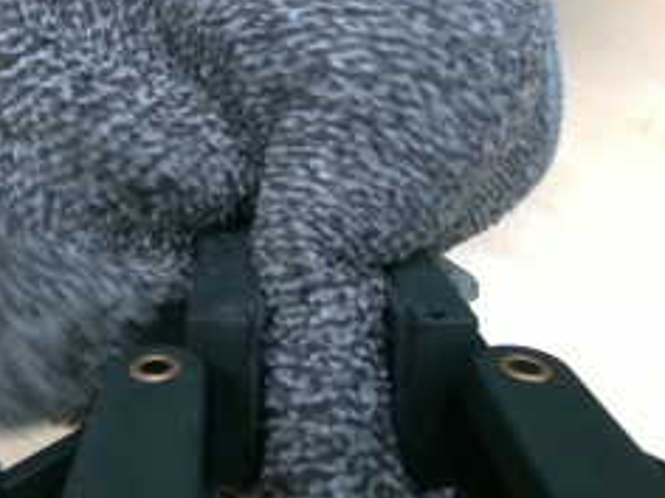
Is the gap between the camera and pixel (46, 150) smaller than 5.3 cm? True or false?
False
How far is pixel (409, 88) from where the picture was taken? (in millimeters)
83 mm
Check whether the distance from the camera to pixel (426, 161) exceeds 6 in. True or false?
False
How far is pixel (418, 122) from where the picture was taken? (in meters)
0.08 m
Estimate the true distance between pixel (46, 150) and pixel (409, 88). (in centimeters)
5 cm
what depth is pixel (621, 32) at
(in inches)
11 in
